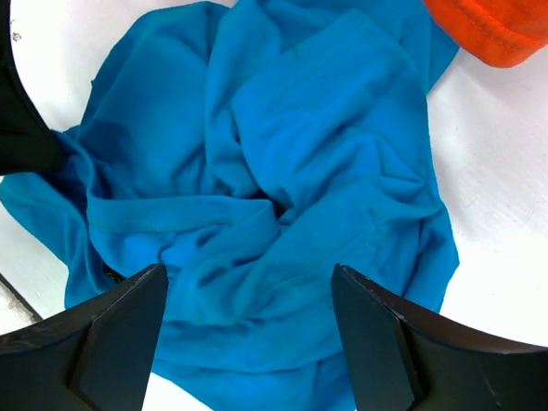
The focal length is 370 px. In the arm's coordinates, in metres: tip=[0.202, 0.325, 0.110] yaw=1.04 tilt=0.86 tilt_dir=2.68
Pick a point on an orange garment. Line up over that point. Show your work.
Orange garment: pixel (502, 32)
Where the gripper would land: (256, 260)
Error right in the picture ≈ 0.100 m
Error up in the picture ≈ 0.094 m
Picture right, in the arm's axes = (cos(yaw), sin(yaw)) = (cos(1.04), sin(1.04)) = (0.506, 0.862)
Picture up, in the arm's axes = (-sin(yaw), cos(yaw)) = (-0.862, 0.506)
Move = error right × picture right + error up × picture up = 0.100 × (0.506, 0.862) + 0.094 × (-0.862, 0.506) = (-0.030, 0.134) m
New position = tip + move = (0.202, 0.325) + (-0.030, 0.134) = (0.172, 0.459) m
Length of the move = √((-0.030)² + 0.134²) = 0.137 m
Lined up before the move (within 0.02 m)? 0.137 ≥ 0.02, so no
